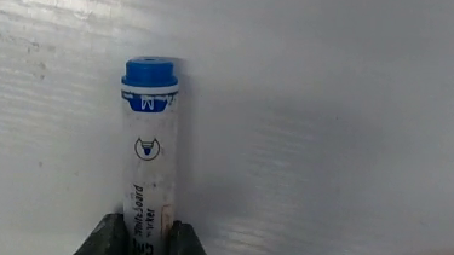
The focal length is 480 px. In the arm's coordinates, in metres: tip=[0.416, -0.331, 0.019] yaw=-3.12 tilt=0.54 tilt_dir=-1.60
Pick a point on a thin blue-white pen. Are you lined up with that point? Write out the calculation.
Thin blue-white pen: at (148, 160)
Where the gripper would land: (148, 230)
Gap right in the picture ≈ 0.001 m
Gap up in the picture ≈ 0.028 m
Picture right, in the arm's axes = (cos(yaw), sin(yaw)) = (cos(-3.12), sin(-3.12)) = (-1.000, -0.022)
Picture up, in the arm's axes = (-sin(yaw), cos(yaw)) = (0.022, -1.000)
Move = gap right · picture right + gap up · picture up = 0.001 · (-1.000, -0.022) + 0.028 · (0.022, -1.000) = (0.000, -0.028) m
Goal = tip + move = (0.416, -0.331) + (0.000, -0.028) = (0.416, -0.359) m
Distance to move = √(0.000² + (-0.028)²) = 0.028 m
Lined up (within 0.02 m)? 0.028 ≥ 0.02, so no
